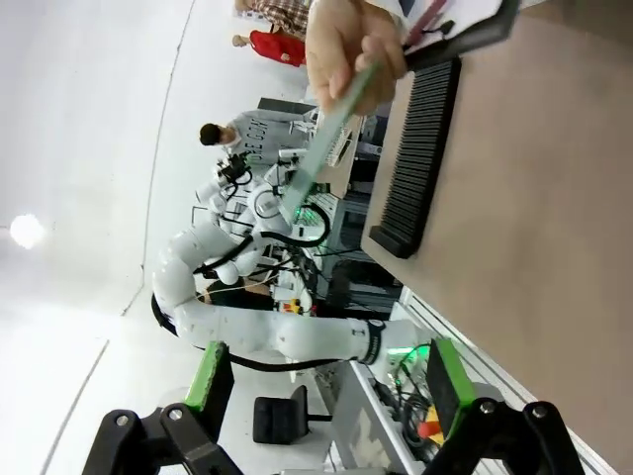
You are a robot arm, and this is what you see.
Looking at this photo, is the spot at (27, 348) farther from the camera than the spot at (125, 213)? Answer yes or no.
no
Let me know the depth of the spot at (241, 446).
around 9.1 ft
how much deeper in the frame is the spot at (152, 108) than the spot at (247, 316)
around 12.3 ft
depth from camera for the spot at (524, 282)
around 1.5 ft
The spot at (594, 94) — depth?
around 1.1 ft
